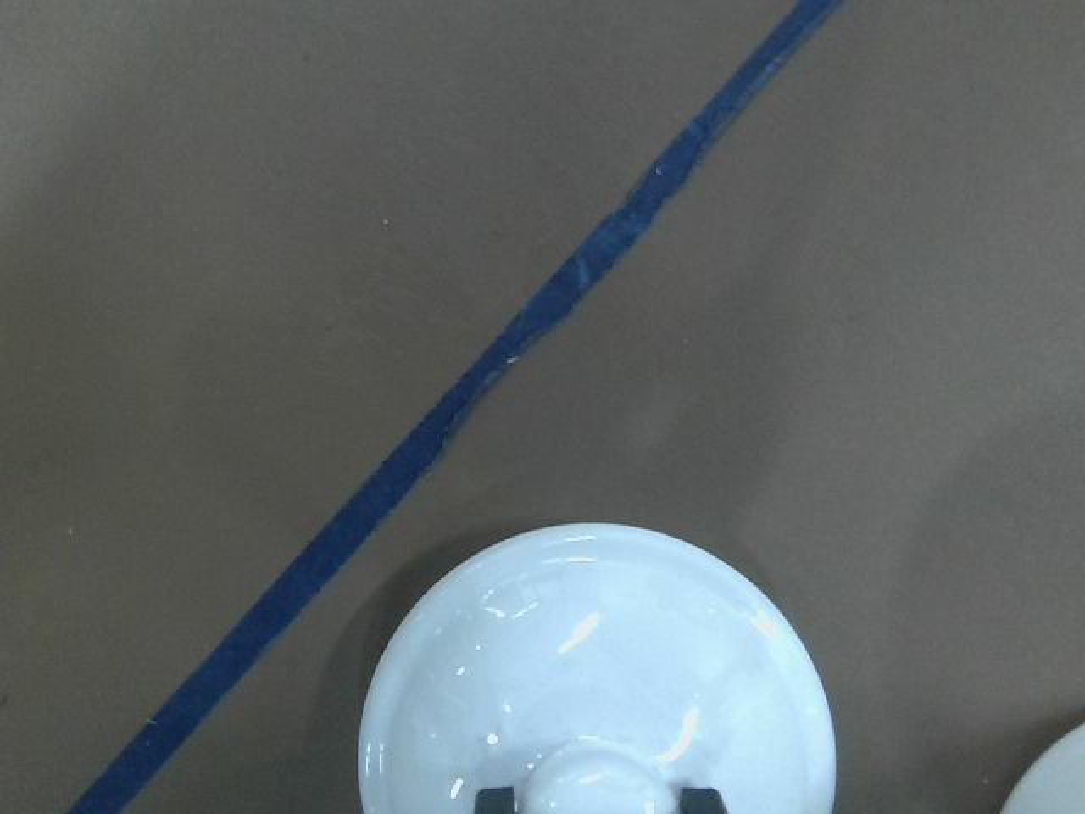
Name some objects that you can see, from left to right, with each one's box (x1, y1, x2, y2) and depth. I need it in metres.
blue tape strip: [70, 0, 841, 814], 0.190 m
white round dish: [359, 524, 836, 814], 0.173 m

